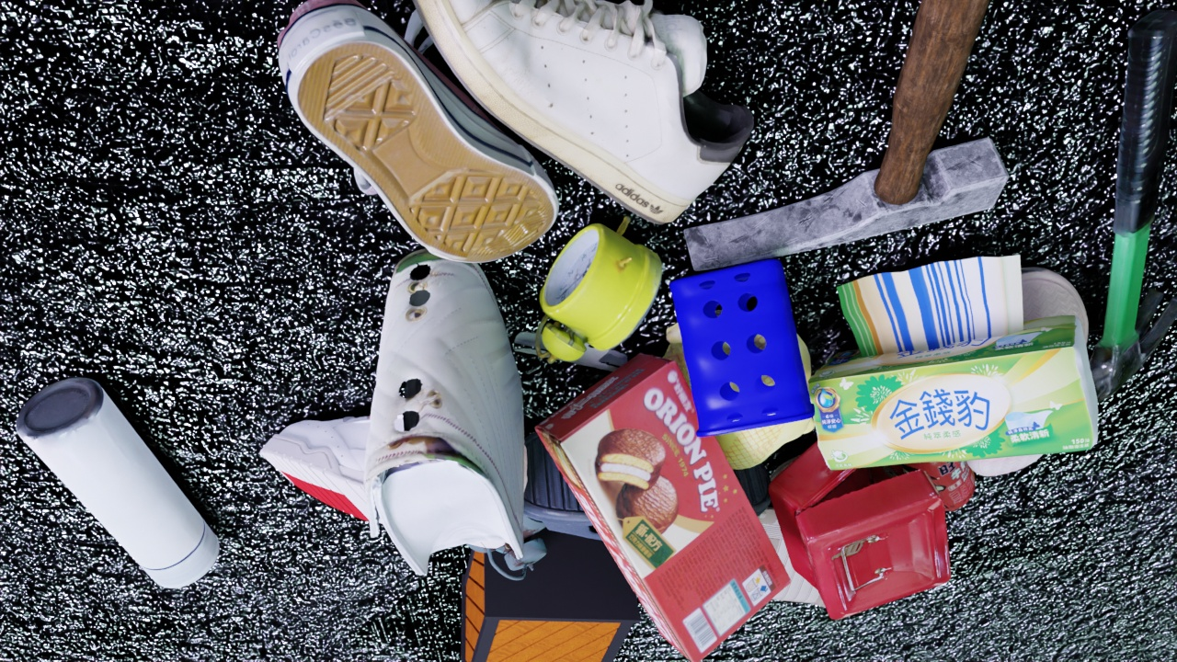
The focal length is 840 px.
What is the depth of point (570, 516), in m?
0.743
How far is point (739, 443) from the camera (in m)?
0.690
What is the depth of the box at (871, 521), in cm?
79.9
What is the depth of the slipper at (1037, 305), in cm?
74.1
